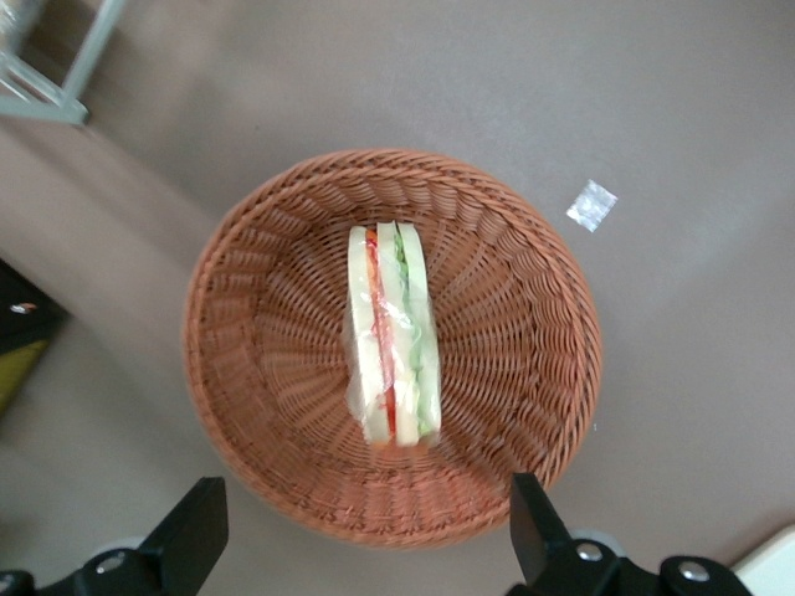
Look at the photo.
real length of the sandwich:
141 millimeters
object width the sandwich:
49 millimeters
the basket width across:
281 millimeters
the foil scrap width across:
24 millimeters
